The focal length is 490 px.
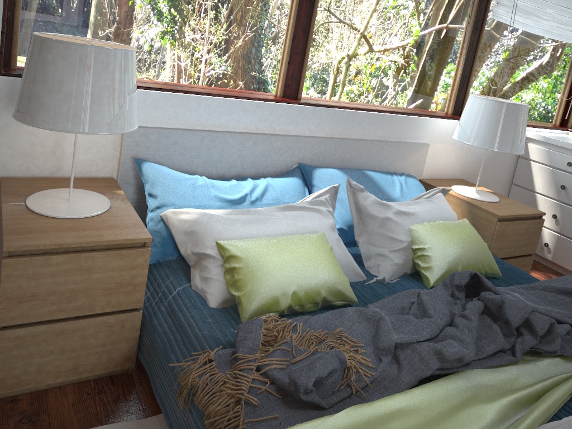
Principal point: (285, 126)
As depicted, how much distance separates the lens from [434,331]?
1.50 metres

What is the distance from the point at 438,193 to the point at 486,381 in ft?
4.37

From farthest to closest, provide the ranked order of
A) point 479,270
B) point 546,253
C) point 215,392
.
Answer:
1. point 546,253
2. point 479,270
3. point 215,392

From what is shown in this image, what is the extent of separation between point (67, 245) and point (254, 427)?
2.46ft

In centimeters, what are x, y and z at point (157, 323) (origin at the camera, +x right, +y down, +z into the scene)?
(-43, 66, 164)

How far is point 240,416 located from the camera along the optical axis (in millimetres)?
1203

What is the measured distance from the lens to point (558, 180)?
11.0 feet

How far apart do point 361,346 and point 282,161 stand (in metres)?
1.20

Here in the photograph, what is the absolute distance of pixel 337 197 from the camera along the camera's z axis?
244 centimetres

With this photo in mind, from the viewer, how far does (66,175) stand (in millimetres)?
2032

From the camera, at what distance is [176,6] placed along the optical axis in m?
2.23

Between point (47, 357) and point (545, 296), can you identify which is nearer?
point (47, 357)

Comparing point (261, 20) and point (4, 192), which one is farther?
point (261, 20)

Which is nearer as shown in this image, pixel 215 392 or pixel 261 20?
pixel 215 392

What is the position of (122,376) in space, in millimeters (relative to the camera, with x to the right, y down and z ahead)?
(-564, 863, 1681)

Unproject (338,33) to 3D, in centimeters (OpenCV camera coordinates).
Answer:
(29, -52, 272)

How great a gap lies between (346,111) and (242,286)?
1.33 metres

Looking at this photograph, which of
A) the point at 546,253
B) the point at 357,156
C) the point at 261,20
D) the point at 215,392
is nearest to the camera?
the point at 215,392

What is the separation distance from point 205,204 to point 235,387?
836 millimetres

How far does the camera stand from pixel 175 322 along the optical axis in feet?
5.29

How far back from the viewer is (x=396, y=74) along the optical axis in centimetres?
301

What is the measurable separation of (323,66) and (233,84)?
55 centimetres

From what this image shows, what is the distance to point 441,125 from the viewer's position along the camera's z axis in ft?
10.2
